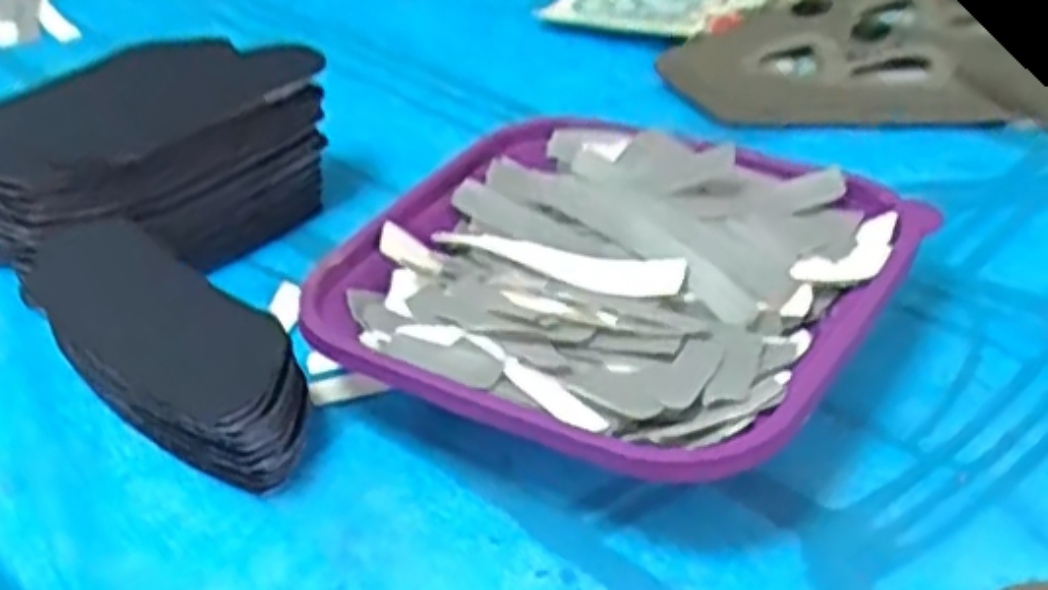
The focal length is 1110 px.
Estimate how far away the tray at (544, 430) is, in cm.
41.6
